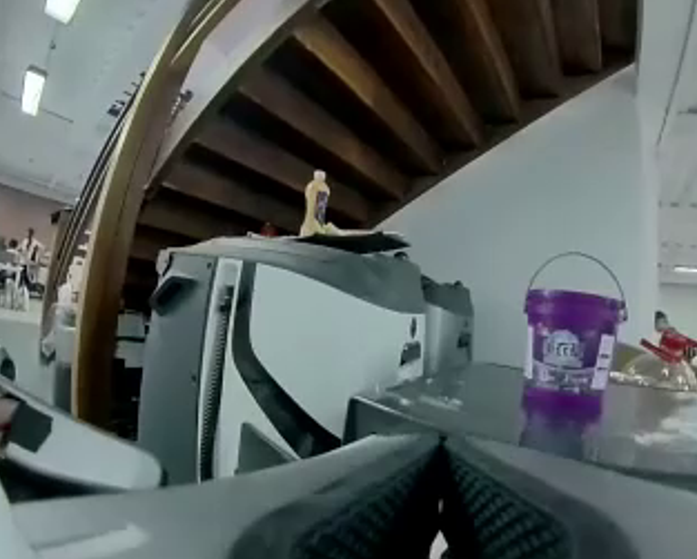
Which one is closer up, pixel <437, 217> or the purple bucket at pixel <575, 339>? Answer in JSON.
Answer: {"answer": "purple bucket at pixel <575, 339>"}
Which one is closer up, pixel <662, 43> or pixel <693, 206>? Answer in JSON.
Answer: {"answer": "pixel <662, 43>"}
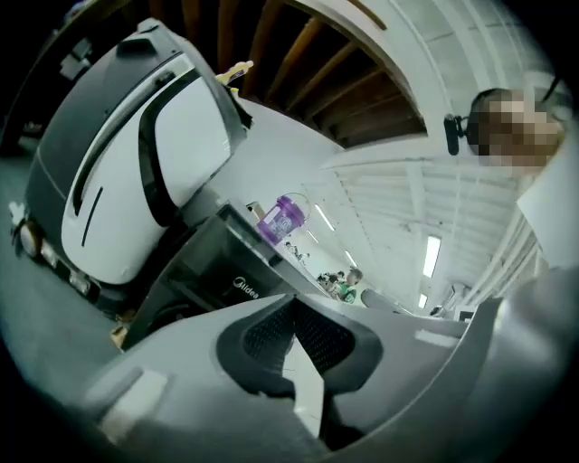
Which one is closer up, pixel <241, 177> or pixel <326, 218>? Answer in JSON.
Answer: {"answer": "pixel <241, 177>"}
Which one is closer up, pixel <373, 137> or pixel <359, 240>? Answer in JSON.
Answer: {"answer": "pixel <373, 137>"}
